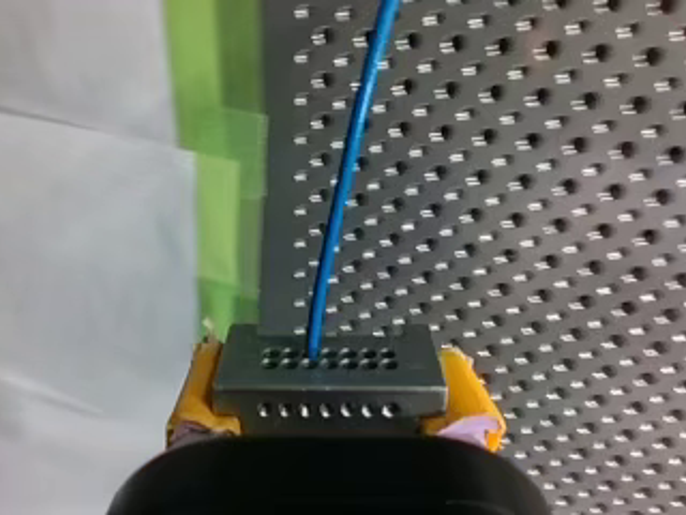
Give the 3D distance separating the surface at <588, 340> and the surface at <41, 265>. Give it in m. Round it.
0.35
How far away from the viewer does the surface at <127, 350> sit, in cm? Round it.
45
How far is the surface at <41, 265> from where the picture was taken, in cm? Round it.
44
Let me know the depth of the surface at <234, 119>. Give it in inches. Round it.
13
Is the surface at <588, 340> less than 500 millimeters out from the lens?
Yes
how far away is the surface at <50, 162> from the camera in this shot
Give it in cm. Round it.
39
